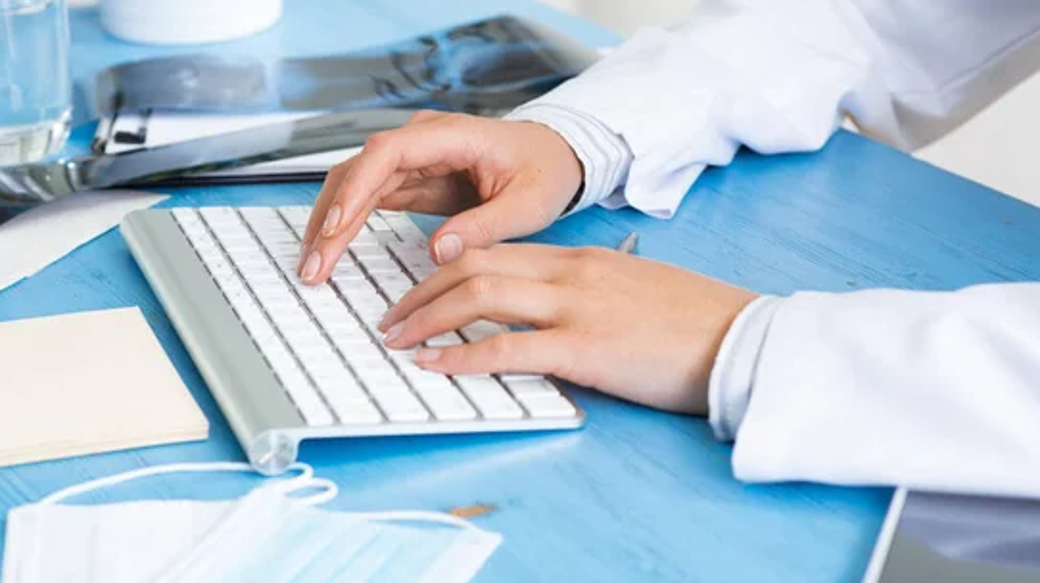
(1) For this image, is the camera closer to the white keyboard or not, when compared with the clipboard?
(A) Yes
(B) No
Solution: A
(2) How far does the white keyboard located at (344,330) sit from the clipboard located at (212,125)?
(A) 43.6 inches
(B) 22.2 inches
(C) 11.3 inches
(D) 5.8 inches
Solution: C
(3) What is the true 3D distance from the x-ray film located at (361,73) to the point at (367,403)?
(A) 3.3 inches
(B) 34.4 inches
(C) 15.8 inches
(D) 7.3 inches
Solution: C
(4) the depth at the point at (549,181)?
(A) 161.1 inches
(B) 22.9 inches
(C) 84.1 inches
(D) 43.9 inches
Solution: D
